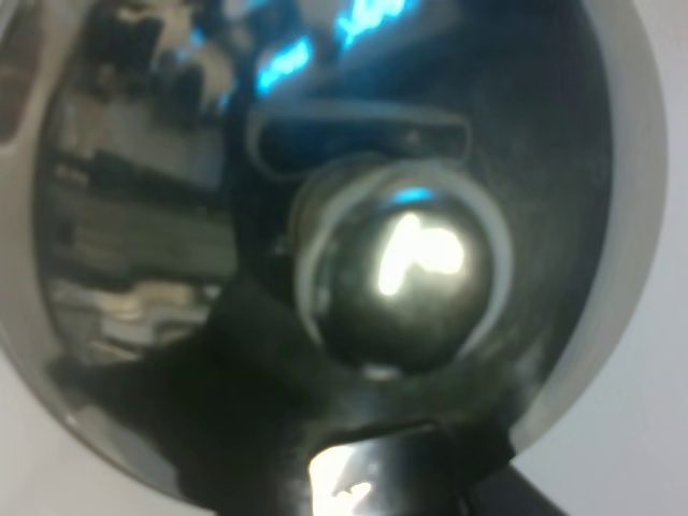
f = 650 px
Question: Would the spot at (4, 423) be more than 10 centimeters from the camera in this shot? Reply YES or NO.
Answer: YES.

